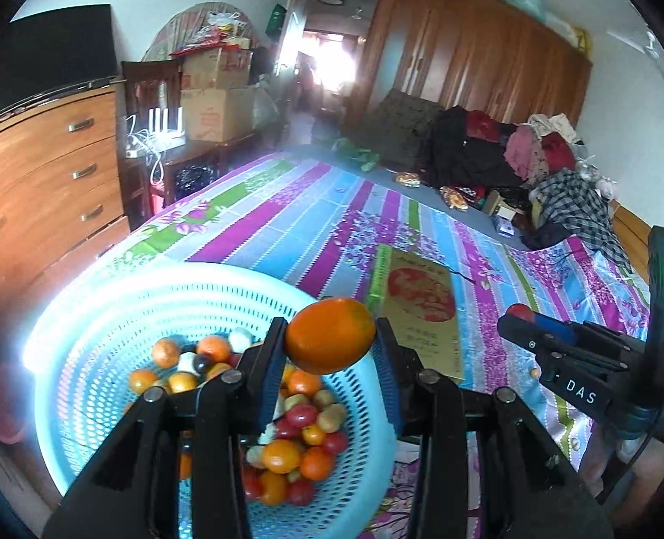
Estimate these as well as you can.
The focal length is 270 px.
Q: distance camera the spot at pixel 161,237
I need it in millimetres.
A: Depth: 455 millimetres.
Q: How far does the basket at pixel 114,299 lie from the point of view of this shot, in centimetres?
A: 22.2 centimetres from the camera.
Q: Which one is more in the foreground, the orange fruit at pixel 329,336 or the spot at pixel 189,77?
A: Pretty sure it's the orange fruit at pixel 329,336.
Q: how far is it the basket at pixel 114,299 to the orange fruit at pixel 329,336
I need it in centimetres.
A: Roughly 27.0 centimetres.
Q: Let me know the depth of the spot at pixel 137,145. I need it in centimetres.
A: 85.3 centimetres.
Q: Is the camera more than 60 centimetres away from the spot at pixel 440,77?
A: yes
